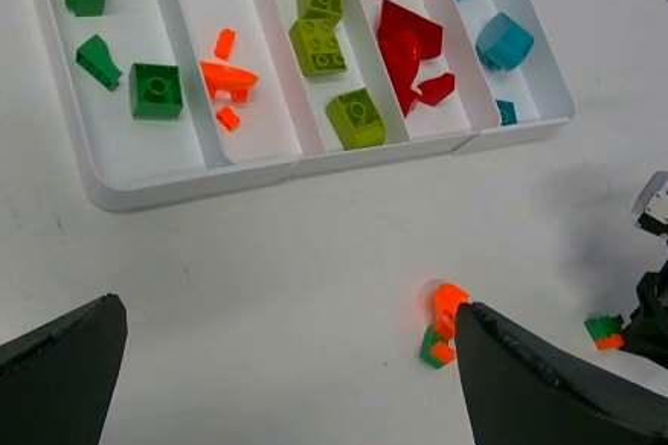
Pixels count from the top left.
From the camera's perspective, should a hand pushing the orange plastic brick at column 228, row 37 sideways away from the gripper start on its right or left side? right
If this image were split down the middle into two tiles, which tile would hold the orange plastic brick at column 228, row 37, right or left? left
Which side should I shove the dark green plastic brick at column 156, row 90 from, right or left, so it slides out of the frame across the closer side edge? right
